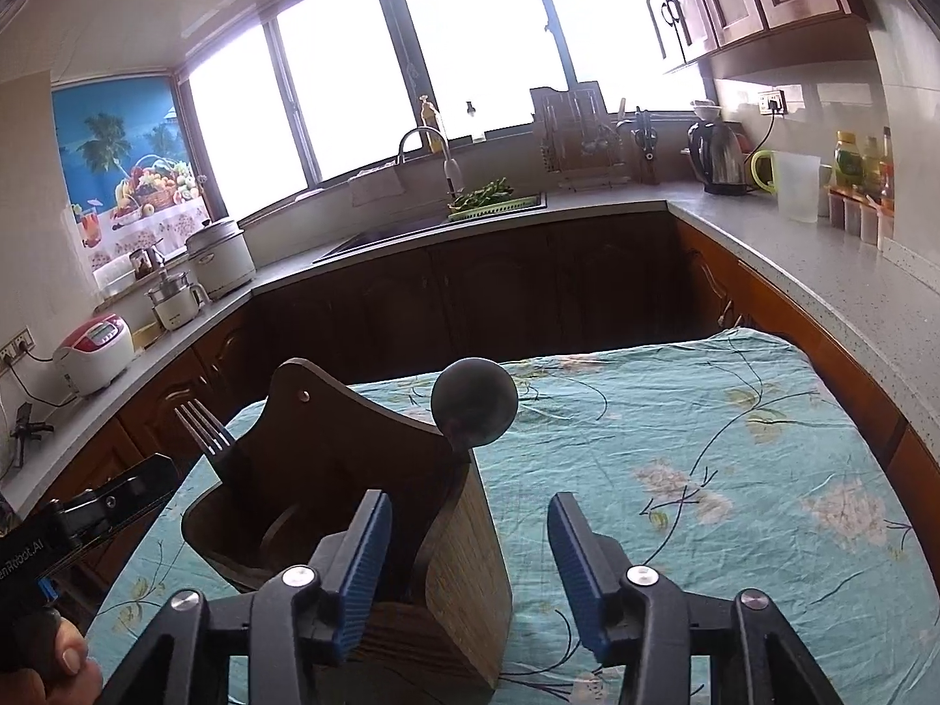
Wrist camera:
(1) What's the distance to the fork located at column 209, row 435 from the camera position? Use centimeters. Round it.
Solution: 20 cm or so.
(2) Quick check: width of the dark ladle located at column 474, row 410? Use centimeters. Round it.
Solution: It's about 4 cm across.
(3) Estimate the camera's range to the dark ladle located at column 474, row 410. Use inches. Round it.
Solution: 6 in from the camera.
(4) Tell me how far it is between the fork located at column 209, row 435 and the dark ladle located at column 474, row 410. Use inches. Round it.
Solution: Around 6 in, point to point.
